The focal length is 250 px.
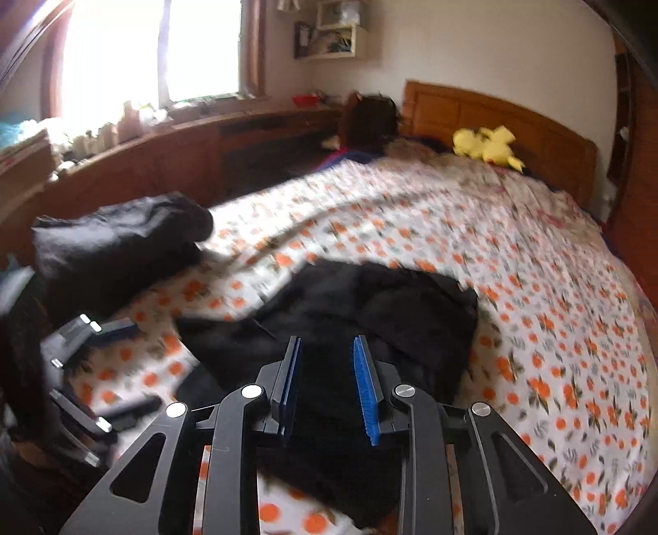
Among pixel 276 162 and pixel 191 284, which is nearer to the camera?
pixel 191 284

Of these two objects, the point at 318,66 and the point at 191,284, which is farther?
the point at 318,66

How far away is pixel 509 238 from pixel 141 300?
2.902 ft

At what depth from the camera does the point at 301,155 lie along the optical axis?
1472mm

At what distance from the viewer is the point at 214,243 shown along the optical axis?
514 millimetres

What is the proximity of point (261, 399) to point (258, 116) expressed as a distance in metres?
1.471

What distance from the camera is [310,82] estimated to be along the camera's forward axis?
1.743m

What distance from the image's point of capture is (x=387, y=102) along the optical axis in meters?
1.233

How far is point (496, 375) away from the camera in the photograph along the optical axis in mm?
274

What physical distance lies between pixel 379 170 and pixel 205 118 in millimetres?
1044

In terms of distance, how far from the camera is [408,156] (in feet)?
4.133

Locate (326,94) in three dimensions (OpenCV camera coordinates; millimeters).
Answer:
(-26, -1632, 1797)

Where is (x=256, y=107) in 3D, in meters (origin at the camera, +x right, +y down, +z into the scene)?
(-0.532, -1.243, 1.461)

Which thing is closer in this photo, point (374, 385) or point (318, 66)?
point (374, 385)

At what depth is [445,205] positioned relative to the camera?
0.725 m

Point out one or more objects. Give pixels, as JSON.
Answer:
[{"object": "window", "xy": [123, 45]}]

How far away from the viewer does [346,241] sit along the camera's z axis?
0.520 meters

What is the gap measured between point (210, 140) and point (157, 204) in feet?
2.678
